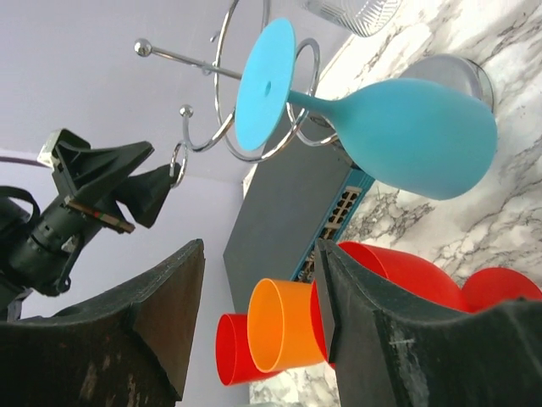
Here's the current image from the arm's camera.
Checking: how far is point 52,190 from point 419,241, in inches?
approx 30.7 inches
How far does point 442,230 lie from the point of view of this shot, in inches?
About 13.5 inches.
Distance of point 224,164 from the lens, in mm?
The camera is 892 millimeters from point 224,164.
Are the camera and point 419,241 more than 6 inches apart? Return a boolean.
True
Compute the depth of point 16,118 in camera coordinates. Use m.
0.675 meters or so.
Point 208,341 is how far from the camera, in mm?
Somewhere near 773 millimeters.
